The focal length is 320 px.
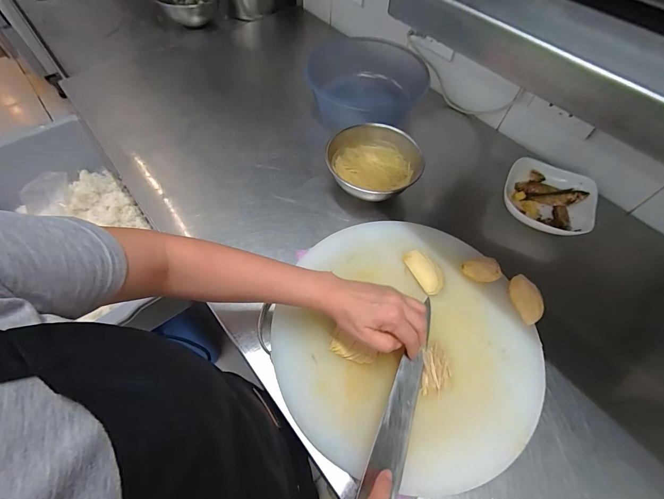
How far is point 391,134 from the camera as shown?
1.981 ft

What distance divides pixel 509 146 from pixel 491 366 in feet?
1.80

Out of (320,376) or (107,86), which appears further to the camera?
(107,86)

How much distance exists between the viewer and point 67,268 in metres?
0.23

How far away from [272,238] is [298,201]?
9.1 cm

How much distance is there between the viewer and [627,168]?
0.56m

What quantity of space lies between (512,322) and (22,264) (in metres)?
0.53

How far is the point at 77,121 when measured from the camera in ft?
2.59

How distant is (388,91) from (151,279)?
0.66 metres

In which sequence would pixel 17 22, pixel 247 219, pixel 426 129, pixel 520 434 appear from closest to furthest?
pixel 520 434 < pixel 247 219 < pixel 426 129 < pixel 17 22

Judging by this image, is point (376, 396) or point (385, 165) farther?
point (385, 165)

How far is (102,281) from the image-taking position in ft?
0.83

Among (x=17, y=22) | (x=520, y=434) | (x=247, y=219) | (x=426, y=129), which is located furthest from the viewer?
(x=17, y=22)

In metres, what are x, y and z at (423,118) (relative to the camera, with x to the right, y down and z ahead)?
(0.229, -0.328, 0.804)

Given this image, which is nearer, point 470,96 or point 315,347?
point 315,347

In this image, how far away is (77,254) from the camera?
0.24m

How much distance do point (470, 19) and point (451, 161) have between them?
60.4 centimetres

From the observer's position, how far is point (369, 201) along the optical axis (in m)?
0.59

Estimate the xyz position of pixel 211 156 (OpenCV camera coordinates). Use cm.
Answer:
(-24.2, -18.5, 64.0)

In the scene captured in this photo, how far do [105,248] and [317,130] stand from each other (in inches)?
20.56

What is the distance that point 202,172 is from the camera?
616mm

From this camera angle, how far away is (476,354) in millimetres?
438

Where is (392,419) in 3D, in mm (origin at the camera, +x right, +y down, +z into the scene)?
(68, 191, 360)
